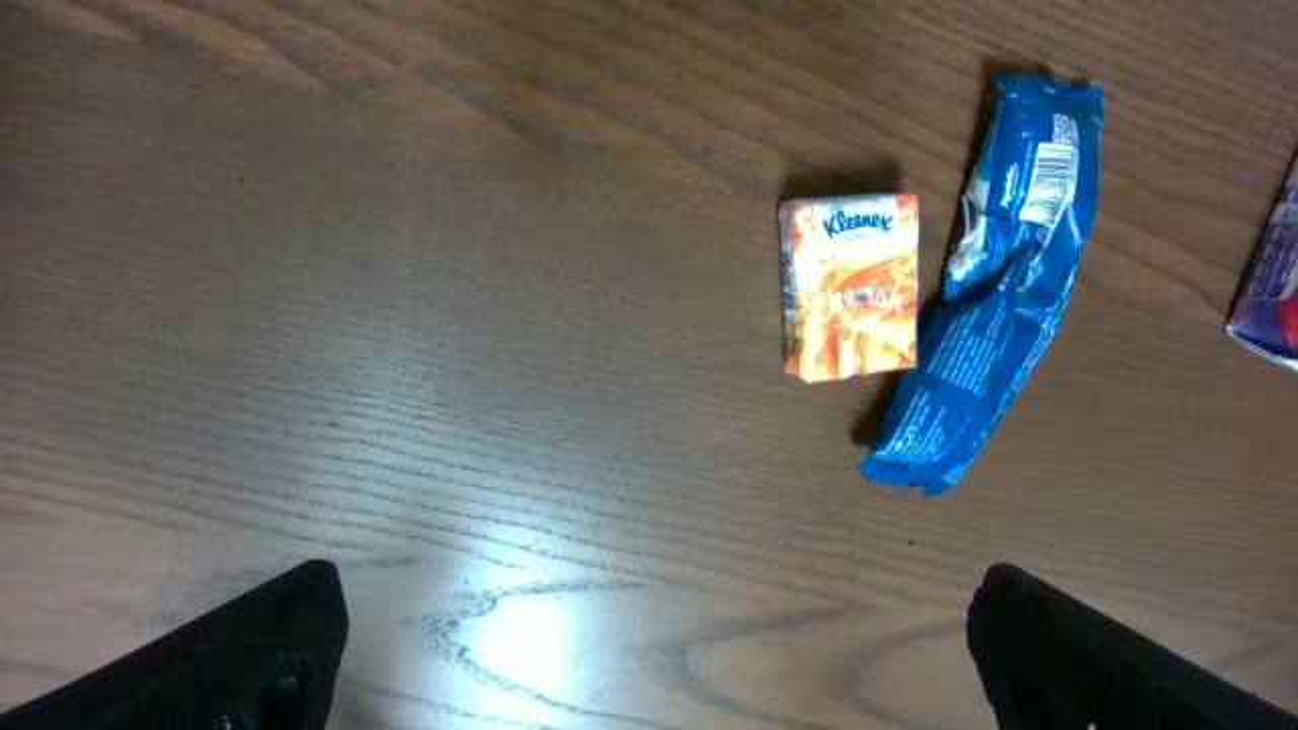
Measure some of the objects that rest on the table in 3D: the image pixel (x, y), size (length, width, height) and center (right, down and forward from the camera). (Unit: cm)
blue snack wrapper: [1031, 193], [18.5, 5.8, 3.7], [14.7, -3.2, 29.0] cm

